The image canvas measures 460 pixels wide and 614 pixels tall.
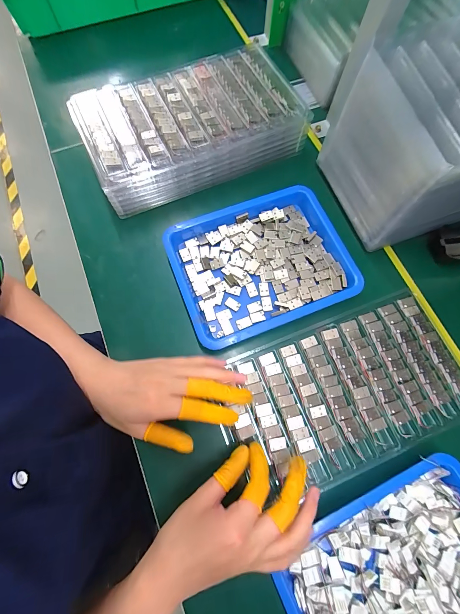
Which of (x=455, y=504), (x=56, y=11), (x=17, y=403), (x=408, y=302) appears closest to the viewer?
(x=17, y=403)

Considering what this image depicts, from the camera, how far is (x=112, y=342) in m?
0.339

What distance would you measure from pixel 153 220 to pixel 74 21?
47.9 centimetres

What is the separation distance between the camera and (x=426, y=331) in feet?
1.124

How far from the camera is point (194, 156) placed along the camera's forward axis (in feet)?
1.179

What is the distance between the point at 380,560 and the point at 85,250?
489 millimetres

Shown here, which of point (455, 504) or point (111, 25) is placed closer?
point (455, 504)

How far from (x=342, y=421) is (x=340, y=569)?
0.133 m

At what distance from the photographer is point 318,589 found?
0.258 m

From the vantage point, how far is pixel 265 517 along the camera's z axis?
23.2 cm

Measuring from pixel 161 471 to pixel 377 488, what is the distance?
0.730ft

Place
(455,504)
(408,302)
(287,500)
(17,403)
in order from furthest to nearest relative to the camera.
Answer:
(408,302) > (455,504) > (287,500) > (17,403)

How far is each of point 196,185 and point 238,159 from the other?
0.068 m

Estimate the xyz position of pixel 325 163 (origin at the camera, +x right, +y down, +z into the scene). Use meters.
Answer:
(0.141, -0.213, 0.406)

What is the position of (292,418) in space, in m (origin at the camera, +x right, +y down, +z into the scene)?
(0.071, 0.125, 0.309)

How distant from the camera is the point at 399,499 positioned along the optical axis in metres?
0.282

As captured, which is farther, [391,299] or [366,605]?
[391,299]

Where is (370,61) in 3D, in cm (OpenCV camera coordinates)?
(14.6, -25.6, 28.6)

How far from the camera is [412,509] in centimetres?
27.4

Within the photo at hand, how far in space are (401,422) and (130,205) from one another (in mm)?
433

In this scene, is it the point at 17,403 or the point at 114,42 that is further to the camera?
the point at 114,42

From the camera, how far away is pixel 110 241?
1.263 ft

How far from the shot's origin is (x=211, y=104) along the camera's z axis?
0.382 meters
